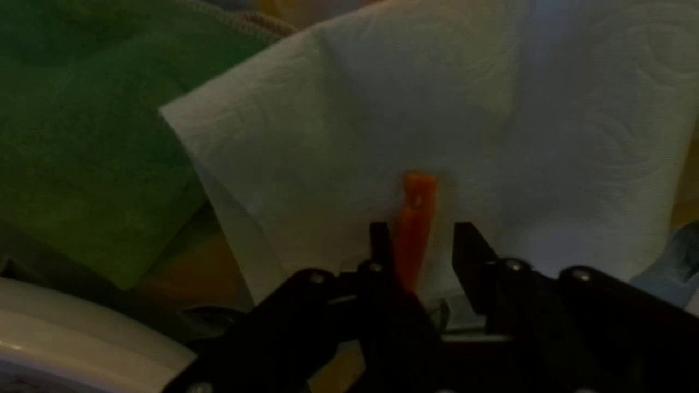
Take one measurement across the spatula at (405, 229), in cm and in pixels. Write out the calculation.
True span: about 1.4 cm
Opposite edges: (393, 227), (429, 235)
Span in the image = sqrt((429 - 393)^2 + (235 - 227)^2) = 37 px
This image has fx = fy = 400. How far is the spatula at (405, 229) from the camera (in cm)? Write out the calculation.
Distance = focal length * true span / span in the image = 400 * 1.4 / 37 = 15.1 cm
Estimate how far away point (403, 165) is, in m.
0.145
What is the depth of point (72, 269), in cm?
18.3
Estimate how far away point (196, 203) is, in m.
0.154
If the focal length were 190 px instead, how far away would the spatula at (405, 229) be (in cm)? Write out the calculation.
Distance = focal length * true span / span in the image = 190 * 1.4 / 37 = 7.2 cm
